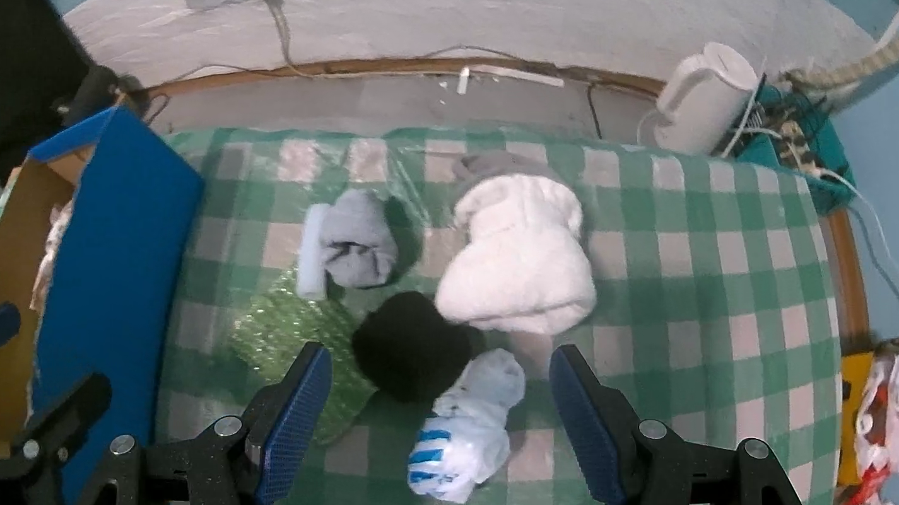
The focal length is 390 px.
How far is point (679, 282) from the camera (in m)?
0.25
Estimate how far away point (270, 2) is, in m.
0.65
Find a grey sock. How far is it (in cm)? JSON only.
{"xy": [357, 248], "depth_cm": 24.4}
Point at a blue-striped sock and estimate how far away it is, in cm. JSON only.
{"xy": [465, 424], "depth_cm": 19.3}
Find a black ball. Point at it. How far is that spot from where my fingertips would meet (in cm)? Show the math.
Where the fingertips would meet: pixel (441, 359), depth ≈ 12.9 cm
Black ball: pixel (411, 348), depth ≈ 21.0 cm
Ahead = object depth - fingertip depth = 21.0 - 12.9 = 8.1 cm
Right of the fingertips ≈ -1.6 cm
Down from the fingertips ≈ 1.7 cm
Straight-line distance = sqrt(ahead^2 + right^2 + down^2) = sqrt(8.1^2 + (-1.6)^2 + 1.7^2) = 8.4 cm
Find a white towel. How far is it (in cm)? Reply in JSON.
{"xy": [518, 267], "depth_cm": 19.6}
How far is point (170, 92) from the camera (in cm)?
87.6
